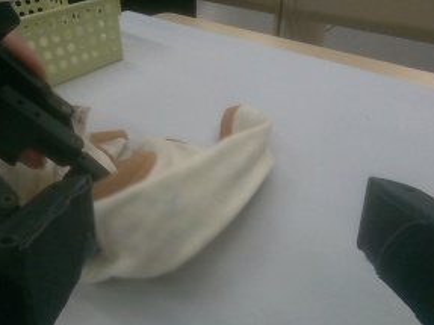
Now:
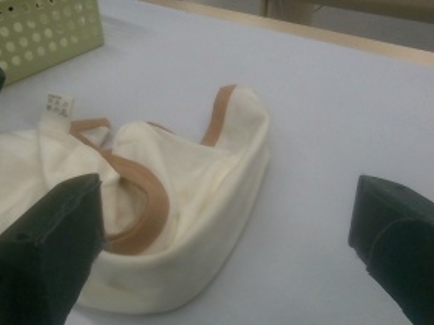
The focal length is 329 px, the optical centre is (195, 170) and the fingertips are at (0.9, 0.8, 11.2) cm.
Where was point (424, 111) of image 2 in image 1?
[431, 131]
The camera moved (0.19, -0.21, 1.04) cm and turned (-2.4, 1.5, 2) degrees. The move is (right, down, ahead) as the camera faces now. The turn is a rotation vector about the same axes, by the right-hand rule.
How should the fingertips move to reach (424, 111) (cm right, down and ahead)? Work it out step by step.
Match in image 1: (431, 131)
Lens distortion: small
Without the rotation = (431, 131) rotated by (2.4, -1.5, -2) degrees = (418, 110)
Disparity in x = 418 − 424 = -6 px, too small to triangulate
Estimated depth ≈ 28.7 cm
Right of the camera ≈ 20.1 cm
Down from the camera ≈ -5.3 cm
From the fingertips = (right, down, depth) − fingertips = (20.1, -5.3, 28.7) − (0.9, 0.8, 11.2) = (19.2, -6.1, 17.5) cm
Would closing now pinch that exact spot? no
